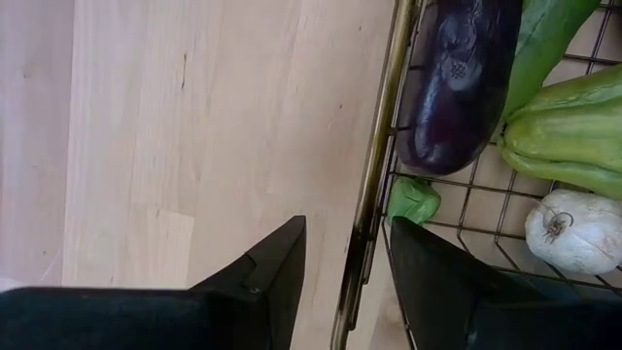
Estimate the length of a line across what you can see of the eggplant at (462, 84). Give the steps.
Physical span ≈ 3.9 cm
Edges: (423, 73), (505, 97)
Span in pixels = √((505 − 423)² + (97 − 73)²) = 85 px
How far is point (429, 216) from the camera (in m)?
0.190
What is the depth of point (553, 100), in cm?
15.8
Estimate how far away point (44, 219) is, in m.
0.220
